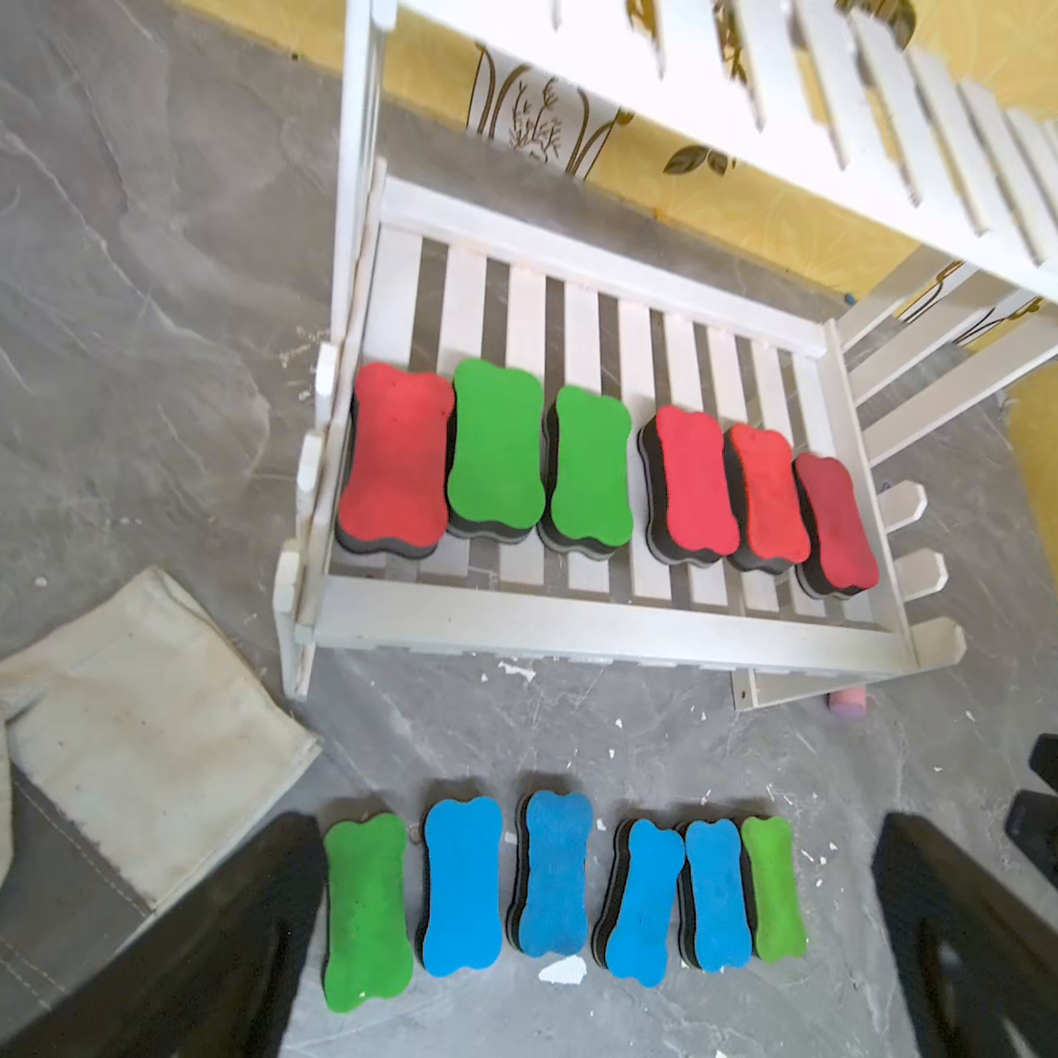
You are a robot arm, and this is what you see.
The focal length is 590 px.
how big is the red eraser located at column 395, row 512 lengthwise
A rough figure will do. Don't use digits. seven centimetres
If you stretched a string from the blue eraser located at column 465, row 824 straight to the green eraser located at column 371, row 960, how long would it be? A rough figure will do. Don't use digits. six centimetres
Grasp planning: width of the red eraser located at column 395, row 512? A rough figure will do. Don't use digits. three centimetres
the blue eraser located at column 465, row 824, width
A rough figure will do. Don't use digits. four centimetres
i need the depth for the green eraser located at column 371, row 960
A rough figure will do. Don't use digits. twenty-seven centimetres
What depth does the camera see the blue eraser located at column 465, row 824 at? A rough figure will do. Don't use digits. thirty centimetres
